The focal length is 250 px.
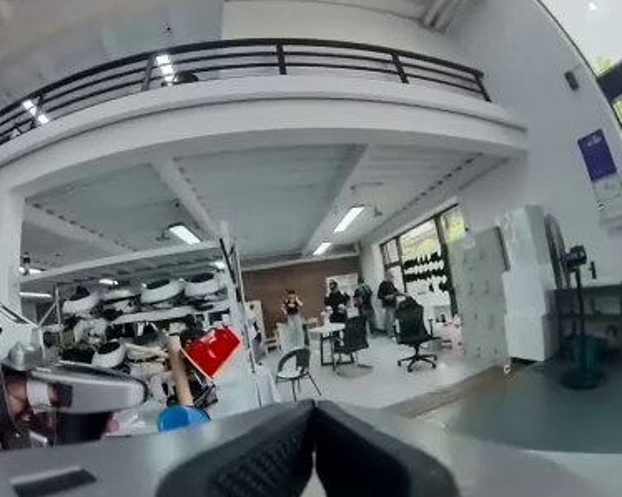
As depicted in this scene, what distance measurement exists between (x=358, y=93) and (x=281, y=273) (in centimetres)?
405.0

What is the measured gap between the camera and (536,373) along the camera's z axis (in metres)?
1.718

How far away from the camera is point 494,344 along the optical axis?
2543 millimetres

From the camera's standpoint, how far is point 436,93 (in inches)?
82.68

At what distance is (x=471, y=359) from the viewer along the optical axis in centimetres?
295.4

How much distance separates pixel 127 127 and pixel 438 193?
4.263 meters

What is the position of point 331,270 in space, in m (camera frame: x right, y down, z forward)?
(0.448, 0.464, 5.350)

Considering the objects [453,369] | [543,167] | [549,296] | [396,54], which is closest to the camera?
[549,296]

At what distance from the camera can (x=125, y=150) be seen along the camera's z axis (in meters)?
1.620

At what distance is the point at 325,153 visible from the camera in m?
2.755

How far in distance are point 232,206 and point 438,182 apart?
131.04 inches

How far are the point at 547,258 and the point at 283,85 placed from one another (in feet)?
10.304

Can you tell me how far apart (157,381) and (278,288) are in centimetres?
399.0

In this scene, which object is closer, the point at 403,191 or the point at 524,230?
the point at 524,230

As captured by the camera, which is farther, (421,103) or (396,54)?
(396,54)

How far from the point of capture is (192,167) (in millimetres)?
2517

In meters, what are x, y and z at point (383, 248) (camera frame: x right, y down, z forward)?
(1.567, -0.015, 5.297)

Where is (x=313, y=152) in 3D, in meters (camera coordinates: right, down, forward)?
(0.022, -1.060, 2.690)

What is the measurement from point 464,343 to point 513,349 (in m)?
0.928

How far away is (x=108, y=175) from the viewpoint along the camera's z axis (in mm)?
2248

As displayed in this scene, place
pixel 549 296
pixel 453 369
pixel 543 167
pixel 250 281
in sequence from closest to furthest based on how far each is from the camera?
1. pixel 549 296
2. pixel 543 167
3. pixel 453 369
4. pixel 250 281

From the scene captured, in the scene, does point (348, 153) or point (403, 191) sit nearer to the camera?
point (348, 153)

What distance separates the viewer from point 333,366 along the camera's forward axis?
4.105 meters
